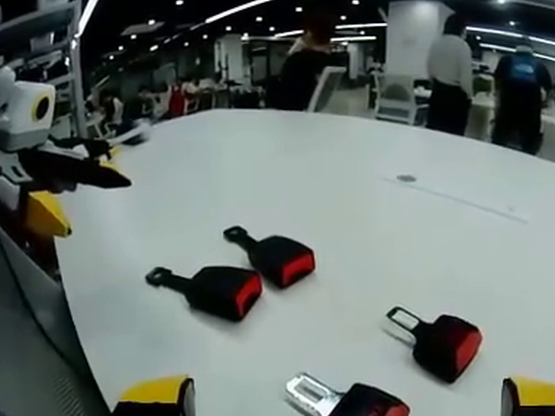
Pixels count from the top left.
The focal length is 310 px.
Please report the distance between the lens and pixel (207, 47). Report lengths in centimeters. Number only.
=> 545.0
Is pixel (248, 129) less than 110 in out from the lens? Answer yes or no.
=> yes
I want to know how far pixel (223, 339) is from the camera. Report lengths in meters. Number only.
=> 0.264
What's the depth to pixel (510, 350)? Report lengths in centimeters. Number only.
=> 19.4
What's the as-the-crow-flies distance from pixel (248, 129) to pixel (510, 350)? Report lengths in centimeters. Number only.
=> 114.4
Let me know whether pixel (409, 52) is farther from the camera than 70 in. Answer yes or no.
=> yes
